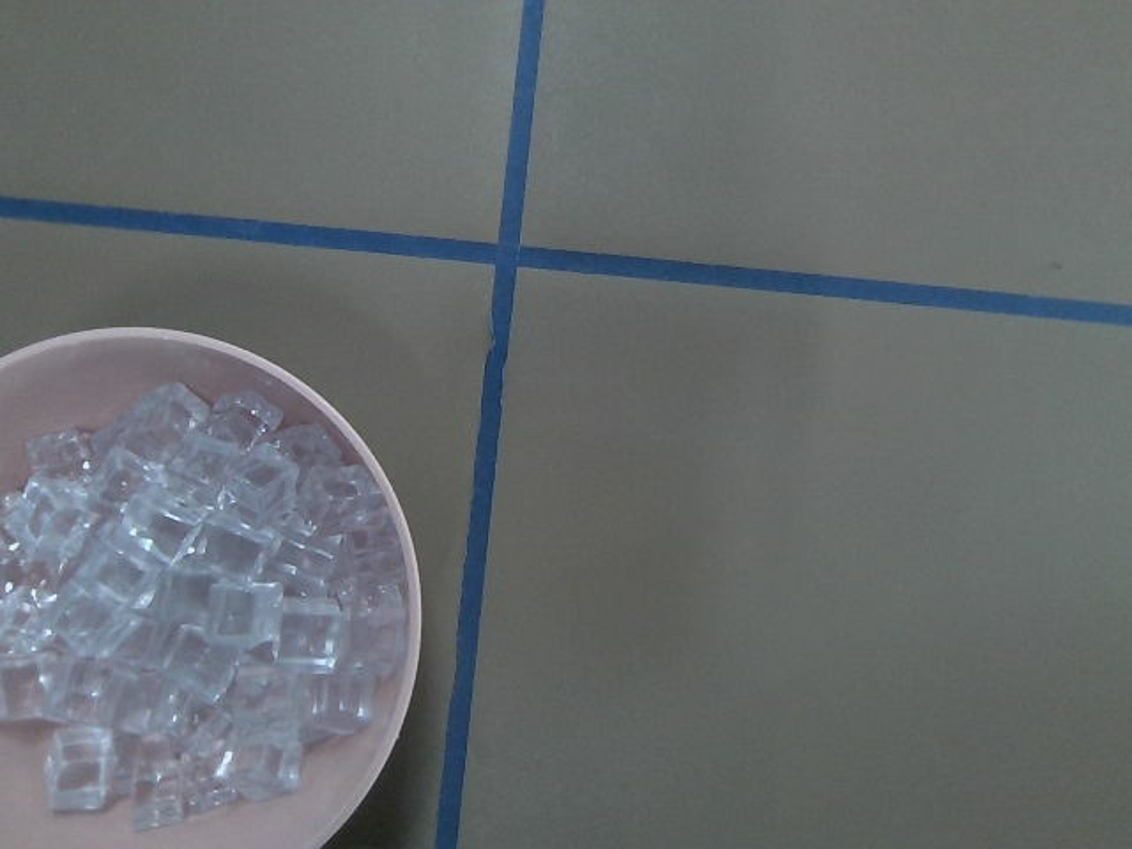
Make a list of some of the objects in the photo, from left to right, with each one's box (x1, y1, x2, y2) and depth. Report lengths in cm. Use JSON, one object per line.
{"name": "pink bowl", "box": [0, 329, 421, 849], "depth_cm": 30.9}
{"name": "clear plastic cube", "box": [0, 653, 57, 722], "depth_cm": 32.4}
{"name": "clear plastic cube", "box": [27, 428, 92, 479], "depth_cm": 32.8}
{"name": "clear plastic cube", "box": [44, 725, 115, 812], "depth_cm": 32.1}
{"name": "clear plastic cube", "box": [44, 656, 126, 727], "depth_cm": 32.3}
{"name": "clear plastic cube", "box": [92, 384, 209, 462], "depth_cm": 32.8}
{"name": "clear plastic cube", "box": [124, 485, 205, 562], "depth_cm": 31.7}
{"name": "clear plastic cube", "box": [131, 736, 186, 831], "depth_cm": 32.3}
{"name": "clear plastic cube", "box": [152, 564, 219, 628], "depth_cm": 31.6}
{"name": "clear plastic cube", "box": [164, 624, 241, 704], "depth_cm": 31.8}
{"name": "clear plastic cube", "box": [182, 513, 274, 582], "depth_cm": 31.8}
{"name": "clear plastic cube", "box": [203, 389, 283, 449], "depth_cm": 32.9}
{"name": "clear plastic cube", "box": [205, 582, 283, 649], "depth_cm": 31.5}
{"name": "clear plastic cube", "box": [219, 444, 299, 527], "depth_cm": 32.2}
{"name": "clear plastic cube", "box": [221, 732, 302, 801], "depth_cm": 32.3}
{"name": "clear plastic cube", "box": [262, 525, 341, 596], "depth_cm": 32.0}
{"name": "clear plastic cube", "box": [269, 423, 341, 476], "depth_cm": 32.8}
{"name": "clear plastic cube", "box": [278, 598, 347, 672], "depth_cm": 31.7}
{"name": "clear plastic cube", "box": [297, 465, 386, 536], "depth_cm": 32.4}
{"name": "clear plastic cube", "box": [301, 672, 377, 738], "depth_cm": 32.2}

